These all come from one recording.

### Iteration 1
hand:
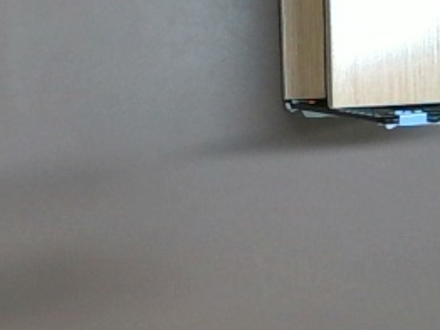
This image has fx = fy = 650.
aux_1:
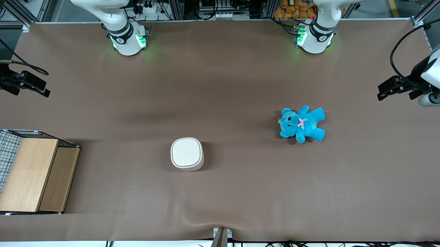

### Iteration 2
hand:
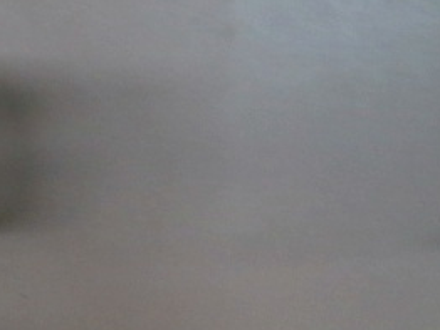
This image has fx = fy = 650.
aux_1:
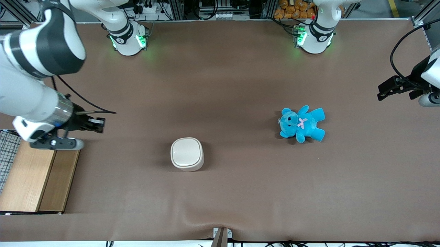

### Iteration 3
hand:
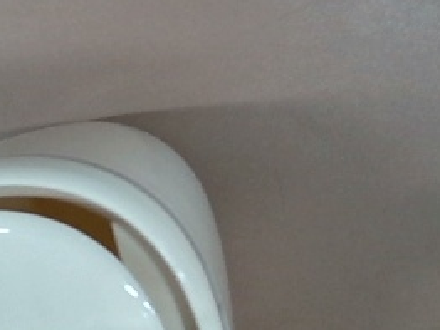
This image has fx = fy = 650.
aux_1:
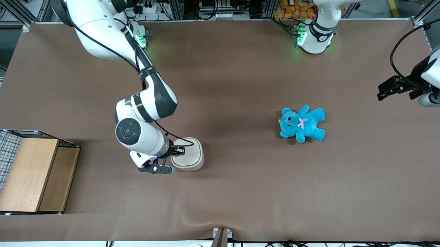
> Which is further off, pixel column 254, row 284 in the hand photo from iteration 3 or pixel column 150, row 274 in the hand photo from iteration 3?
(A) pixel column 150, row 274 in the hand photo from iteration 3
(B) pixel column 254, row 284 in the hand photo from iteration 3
(B)
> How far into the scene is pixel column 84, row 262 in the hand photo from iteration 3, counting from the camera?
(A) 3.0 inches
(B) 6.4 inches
(B)
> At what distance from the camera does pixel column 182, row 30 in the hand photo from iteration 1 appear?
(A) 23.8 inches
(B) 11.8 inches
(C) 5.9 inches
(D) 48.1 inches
(A)
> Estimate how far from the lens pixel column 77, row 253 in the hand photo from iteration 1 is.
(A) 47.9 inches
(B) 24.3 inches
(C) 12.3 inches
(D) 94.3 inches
(B)
